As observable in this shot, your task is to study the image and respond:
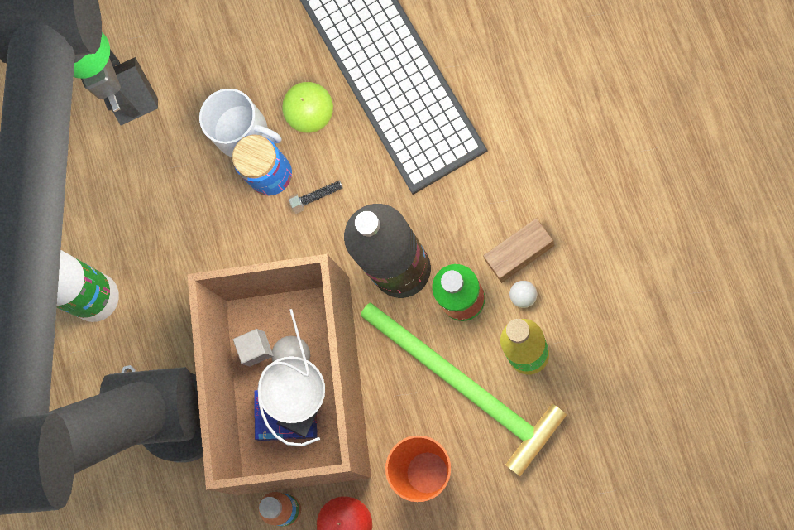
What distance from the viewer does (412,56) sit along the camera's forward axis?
7.408ft

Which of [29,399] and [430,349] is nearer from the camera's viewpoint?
[29,399]

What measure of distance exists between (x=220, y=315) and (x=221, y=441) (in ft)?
0.66

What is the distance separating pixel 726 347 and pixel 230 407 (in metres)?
0.72

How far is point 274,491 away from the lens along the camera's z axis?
217.7cm

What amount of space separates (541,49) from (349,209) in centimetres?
37.7

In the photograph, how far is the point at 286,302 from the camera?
2227mm

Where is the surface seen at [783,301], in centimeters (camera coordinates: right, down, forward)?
(55.1, 5.1, 212.2)

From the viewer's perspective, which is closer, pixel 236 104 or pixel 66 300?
pixel 66 300

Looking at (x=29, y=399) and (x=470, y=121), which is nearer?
(x=29, y=399)

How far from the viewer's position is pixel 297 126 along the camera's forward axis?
2.23 meters

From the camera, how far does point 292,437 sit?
215.9cm

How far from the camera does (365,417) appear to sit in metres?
2.18

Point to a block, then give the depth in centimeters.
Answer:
(518, 250), 215.4 centimeters

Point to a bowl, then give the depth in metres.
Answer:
(292, 391), 2.123 metres

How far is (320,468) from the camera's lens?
2.00 metres

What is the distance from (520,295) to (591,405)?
0.615ft

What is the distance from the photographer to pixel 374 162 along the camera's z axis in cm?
225.2

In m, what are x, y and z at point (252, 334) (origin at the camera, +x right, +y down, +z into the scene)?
(-0.207, 0.099, 2.140)
